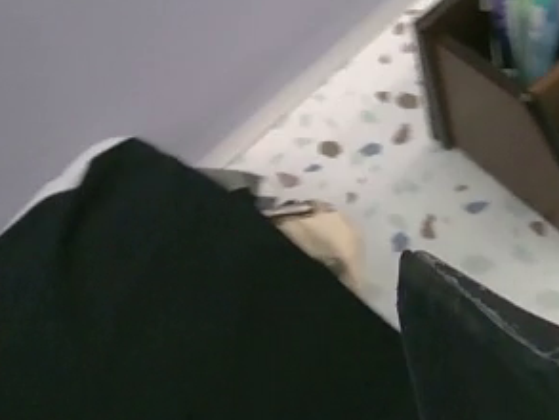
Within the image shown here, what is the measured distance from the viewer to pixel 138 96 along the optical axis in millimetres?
554

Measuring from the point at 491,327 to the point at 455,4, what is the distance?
13.98 inches

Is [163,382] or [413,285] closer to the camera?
[413,285]

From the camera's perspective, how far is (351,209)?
55.7cm

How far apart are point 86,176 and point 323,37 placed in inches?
10.65

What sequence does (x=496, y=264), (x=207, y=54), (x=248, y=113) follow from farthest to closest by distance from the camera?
(x=248, y=113) → (x=207, y=54) → (x=496, y=264)

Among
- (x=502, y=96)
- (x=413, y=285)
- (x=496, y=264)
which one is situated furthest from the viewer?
(x=496, y=264)

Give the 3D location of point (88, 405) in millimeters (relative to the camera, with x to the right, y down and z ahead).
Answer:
(-96, 97, 375)

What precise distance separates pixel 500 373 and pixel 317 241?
0.285m

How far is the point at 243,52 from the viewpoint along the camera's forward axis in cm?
59.0

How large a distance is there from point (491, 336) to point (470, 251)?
0.424 meters

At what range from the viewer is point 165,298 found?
0.386 m

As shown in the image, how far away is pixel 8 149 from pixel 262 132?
207 millimetres

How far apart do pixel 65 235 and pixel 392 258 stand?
0.229 meters

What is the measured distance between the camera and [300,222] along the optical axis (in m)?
0.392

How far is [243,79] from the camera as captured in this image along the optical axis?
0.609 metres

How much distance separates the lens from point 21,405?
38.3 centimetres

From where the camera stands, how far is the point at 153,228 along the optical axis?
16.09 inches

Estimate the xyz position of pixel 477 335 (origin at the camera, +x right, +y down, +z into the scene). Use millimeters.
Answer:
(27, 17, 108)

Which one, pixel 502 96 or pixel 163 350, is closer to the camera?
pixel 163 350

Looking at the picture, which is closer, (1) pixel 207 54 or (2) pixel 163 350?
(2) pixel 163 350

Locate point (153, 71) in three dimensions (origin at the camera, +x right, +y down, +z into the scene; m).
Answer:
(-0.095, -0.104, 0.548)

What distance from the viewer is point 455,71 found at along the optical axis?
0.446 metres
